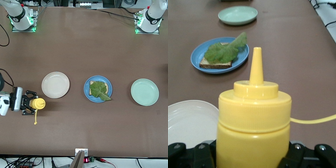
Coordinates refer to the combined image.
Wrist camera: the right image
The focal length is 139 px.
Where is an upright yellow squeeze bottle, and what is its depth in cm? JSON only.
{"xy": [254, 121], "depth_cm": 9.4}
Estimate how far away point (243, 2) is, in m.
0.88
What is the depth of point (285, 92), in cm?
38.8
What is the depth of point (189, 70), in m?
0.46
